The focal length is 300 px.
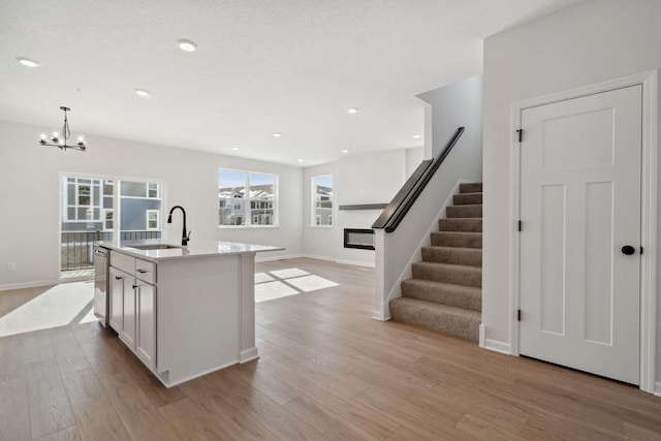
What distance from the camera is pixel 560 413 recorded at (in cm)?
179

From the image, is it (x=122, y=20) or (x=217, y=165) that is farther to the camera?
(x=217, y=165)

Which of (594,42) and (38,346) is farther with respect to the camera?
(38,346)

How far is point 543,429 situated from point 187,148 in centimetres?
711

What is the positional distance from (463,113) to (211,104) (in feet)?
12.9

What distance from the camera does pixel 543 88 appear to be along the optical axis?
2414mm

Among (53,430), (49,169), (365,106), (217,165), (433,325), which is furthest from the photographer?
(217,165)

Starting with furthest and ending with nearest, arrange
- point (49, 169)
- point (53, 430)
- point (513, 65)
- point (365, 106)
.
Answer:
point (49, 169), point (365, 106), point (513, 65), point (53, 430)

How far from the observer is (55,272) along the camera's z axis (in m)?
5.25

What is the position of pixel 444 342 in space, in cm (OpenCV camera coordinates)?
(107, 114, 284)

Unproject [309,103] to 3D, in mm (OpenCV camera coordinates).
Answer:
(-291, -1602, 4168)

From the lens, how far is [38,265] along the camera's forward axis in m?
5.12

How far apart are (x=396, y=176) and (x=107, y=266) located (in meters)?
5.59

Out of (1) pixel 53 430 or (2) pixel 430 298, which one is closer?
(1) pixel 53 430

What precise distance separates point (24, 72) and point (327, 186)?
20.6 feet

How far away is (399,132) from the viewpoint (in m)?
5.57

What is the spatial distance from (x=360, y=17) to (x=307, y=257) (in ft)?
22.9

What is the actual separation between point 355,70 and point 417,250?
2290mm

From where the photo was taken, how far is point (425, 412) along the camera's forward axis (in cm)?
180

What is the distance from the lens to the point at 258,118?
4719mm

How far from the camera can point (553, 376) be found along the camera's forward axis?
7.24 feet

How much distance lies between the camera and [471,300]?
3107 mm

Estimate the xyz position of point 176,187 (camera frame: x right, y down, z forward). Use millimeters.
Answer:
(-3333, -713, 6555)
